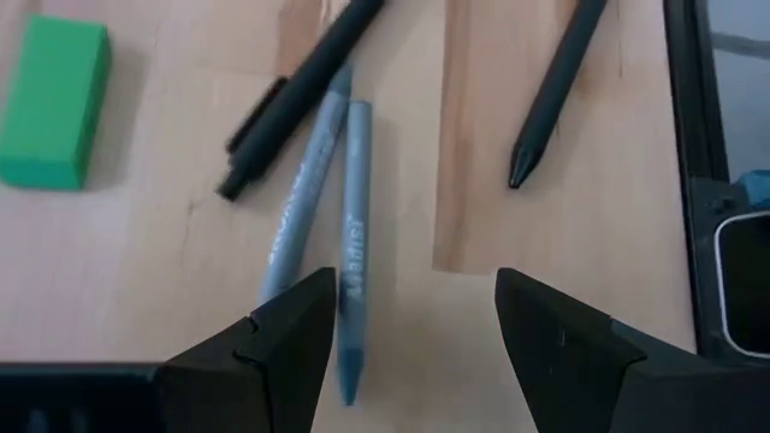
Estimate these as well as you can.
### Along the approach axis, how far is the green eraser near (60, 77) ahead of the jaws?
2.1 cm

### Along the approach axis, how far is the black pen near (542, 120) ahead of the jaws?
4.1 cm

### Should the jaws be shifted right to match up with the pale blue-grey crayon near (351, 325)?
No

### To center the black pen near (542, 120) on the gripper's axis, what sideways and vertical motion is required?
Right 4.3 cm, up 4.2 cm

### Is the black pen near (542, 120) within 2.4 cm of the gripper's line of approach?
No

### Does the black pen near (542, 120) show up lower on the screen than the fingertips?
No

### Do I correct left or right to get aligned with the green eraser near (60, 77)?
Left

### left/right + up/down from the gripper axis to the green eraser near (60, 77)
Left 10.4 cm, up 5.6 cm

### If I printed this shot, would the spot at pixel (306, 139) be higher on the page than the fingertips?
Yes

